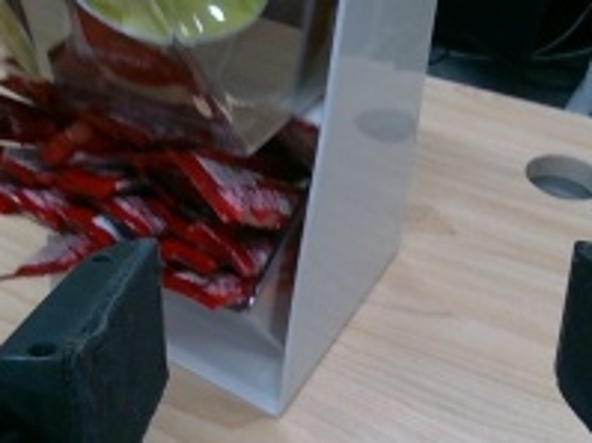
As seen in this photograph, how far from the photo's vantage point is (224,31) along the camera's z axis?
167mm

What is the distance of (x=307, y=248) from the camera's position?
237 mm

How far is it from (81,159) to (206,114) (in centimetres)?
6.3

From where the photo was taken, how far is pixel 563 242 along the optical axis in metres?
0.366

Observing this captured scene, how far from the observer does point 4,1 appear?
6.90 inches

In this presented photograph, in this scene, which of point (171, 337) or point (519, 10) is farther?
point (519, 10)

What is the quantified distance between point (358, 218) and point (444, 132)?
20.2 cm

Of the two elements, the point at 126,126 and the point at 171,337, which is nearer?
the point at 126,126

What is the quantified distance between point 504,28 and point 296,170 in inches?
63.73

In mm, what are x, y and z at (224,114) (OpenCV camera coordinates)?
(-19, -29, 180)

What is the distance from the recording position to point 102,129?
0.686 feet

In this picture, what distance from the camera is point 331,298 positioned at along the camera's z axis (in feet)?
0.926

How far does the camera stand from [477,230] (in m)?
0.373

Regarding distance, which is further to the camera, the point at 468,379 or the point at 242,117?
the point at 468,379

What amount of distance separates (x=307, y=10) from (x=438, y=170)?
239 millimetres

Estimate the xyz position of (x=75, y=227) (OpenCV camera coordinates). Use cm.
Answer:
(-7.7, 0.2, 22.8)

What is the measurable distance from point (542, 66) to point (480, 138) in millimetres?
1654

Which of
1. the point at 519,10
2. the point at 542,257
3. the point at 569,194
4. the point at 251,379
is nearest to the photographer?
the point at 251,379

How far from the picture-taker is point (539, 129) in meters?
0.458

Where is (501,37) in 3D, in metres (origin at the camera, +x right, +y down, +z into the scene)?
(0.538, -0.481, 1.710)

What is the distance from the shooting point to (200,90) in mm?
171

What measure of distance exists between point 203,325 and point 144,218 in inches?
3.93

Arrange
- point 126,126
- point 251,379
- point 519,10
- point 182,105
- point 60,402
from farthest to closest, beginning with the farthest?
point 519,10 > point 251,379 > point 126,126 > point 182,105 > point 60,402
